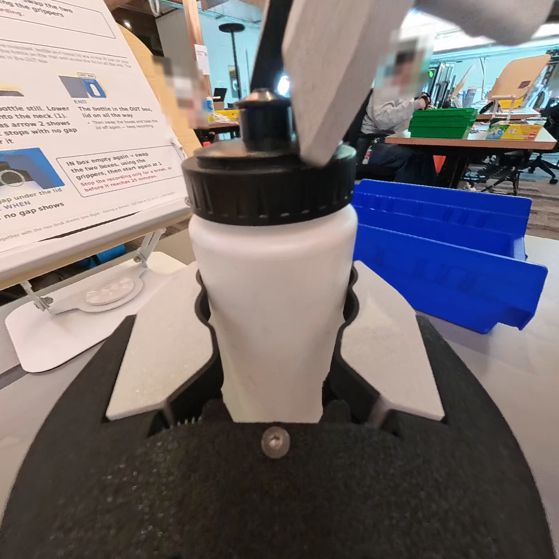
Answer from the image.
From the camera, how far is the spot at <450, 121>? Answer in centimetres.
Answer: 123.6 centimetres
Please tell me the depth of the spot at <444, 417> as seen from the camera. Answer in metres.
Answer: 0.057 metres
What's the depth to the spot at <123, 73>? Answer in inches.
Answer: 10.8 inches
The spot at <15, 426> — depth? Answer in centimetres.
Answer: 21.0 centimetres
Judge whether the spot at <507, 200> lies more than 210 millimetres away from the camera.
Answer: yes
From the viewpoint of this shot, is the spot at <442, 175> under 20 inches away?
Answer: no
